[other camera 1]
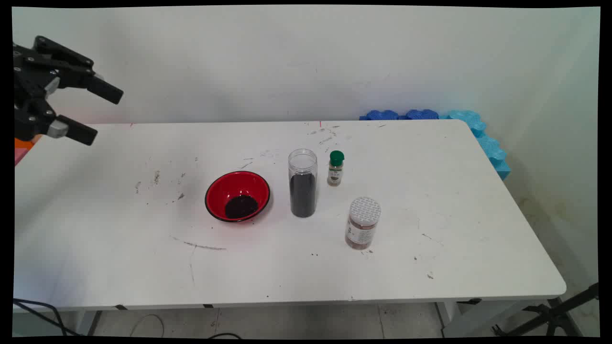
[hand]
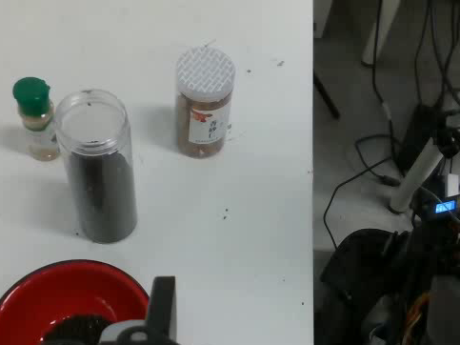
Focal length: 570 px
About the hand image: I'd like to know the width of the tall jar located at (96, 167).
About 2.4 inches.
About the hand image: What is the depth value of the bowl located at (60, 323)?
About 22.8 inches.
